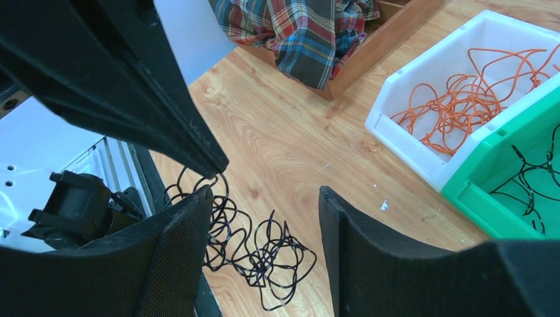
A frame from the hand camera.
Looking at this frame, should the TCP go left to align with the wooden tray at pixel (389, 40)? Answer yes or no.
No

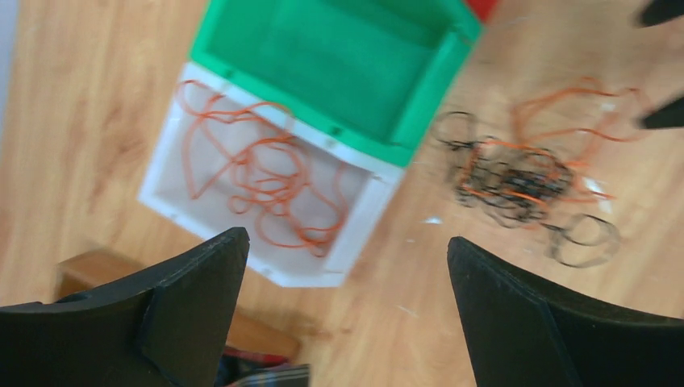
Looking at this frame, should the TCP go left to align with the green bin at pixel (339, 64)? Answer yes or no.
Yes

